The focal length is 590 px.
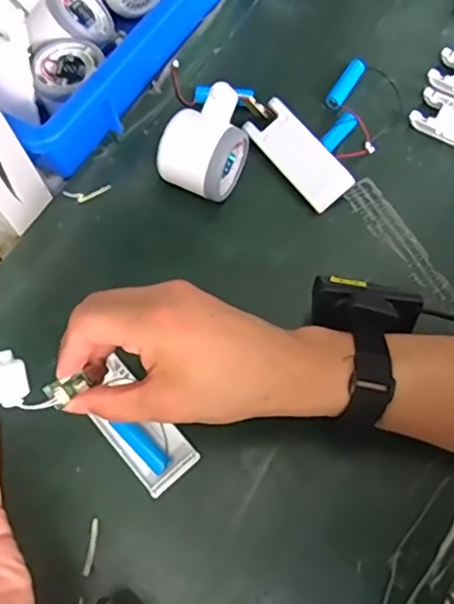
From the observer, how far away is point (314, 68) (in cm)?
52.0

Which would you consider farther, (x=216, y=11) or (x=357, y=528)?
(x=216, y=11)

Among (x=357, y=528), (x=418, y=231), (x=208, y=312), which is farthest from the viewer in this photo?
(x=418, y=231)

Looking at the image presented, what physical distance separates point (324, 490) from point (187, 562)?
0.321 feet

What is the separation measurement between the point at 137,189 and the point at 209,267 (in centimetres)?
9.0

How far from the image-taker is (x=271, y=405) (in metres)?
0.332

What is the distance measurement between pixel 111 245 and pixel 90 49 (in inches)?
6.14

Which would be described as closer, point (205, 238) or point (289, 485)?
point (289, 485)

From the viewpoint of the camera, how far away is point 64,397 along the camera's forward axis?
0.351 metres

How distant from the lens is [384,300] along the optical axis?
376mm

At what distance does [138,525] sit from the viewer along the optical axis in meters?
0.387

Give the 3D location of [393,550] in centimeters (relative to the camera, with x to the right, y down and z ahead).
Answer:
(10.7, 15.8, 37.5)

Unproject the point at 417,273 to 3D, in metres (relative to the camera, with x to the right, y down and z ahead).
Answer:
(0.148, -0.022, 0.445)

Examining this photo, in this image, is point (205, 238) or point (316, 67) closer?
point (205, 238)

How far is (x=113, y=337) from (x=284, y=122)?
0.833 feet

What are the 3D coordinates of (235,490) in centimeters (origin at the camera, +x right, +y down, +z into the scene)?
(0.6, 12.4, 39.3)

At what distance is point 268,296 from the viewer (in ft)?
1.509

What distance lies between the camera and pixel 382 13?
55.1 centimetres

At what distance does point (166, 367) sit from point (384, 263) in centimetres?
21.4

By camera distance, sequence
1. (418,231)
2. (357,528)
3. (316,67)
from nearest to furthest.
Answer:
1. (357,528)
2. (418,231)
3. (316,67)

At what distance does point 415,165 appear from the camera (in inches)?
19.10

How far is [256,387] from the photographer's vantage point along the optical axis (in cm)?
32.9

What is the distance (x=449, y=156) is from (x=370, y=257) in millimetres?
120
